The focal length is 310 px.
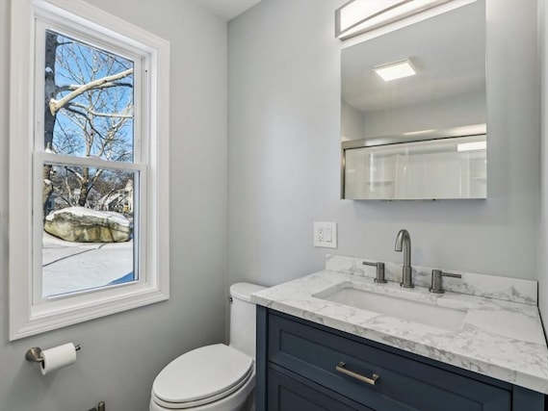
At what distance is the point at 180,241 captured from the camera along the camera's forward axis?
1805 mm

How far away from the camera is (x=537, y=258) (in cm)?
107

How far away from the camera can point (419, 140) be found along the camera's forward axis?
131 centimetres

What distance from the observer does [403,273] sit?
1.29 meters

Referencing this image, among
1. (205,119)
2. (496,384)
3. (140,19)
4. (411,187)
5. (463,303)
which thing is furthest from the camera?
(205,119)

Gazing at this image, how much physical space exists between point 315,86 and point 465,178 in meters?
0.87

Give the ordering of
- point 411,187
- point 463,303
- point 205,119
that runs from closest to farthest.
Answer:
point 463,303 < point 411,187 < point 205,119

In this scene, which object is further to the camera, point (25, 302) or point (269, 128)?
point (269, 128)

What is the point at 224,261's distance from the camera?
2.09 meters

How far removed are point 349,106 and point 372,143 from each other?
23 cm

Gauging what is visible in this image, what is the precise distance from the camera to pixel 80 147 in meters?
1.46

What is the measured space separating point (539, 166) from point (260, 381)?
48.9 inches

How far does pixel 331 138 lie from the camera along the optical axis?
1592mm

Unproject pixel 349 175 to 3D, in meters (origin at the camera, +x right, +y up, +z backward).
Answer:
(0.36, 0.15, -1.51)

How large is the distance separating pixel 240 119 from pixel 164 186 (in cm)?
69

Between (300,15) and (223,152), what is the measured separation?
927 mm

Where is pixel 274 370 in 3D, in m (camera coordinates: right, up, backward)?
(0.00, -0.60, -1.12)

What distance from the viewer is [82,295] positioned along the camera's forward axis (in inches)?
56.4

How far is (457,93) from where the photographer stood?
1.22 meters

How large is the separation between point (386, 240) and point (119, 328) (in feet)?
4.52

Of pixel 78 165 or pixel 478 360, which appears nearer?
pixel 478 360

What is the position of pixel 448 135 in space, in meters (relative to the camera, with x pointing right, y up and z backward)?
(0.69, 0.28, -1.24)

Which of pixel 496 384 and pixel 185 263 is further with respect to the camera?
pixel 185 263
